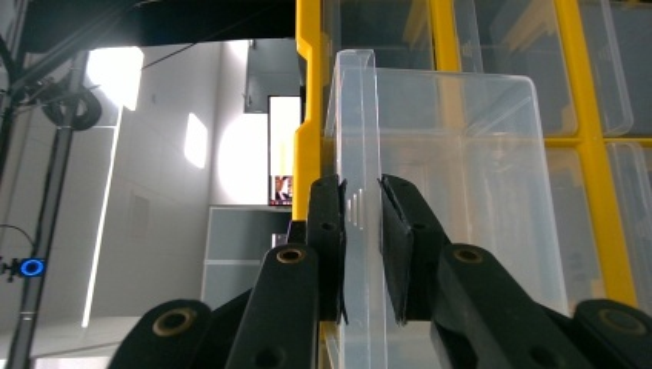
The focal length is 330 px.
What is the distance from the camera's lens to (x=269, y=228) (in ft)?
7.097

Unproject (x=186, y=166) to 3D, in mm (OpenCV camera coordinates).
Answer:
(-1548, -198, 3686)

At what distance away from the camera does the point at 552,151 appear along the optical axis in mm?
228

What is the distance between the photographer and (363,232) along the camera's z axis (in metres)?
0.097

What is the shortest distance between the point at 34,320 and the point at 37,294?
0.102m

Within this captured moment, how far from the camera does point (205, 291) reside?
2.226 meters

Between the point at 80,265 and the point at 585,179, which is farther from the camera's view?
the point at 80,265

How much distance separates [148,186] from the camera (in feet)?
9.919

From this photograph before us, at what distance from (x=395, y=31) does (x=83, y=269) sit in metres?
2.470

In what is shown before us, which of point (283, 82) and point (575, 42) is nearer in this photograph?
point (575, 42)

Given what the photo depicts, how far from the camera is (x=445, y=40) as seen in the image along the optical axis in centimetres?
23.4

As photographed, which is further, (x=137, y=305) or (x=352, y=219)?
(x=137, y=305)

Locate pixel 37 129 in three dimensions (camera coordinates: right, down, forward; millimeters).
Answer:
(-1716, -325, 1965)

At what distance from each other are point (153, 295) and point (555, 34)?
3.378 m

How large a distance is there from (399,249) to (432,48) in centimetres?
20.1

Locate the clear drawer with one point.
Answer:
[469,177]

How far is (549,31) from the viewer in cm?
24.6

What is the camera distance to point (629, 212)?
210 millimetres
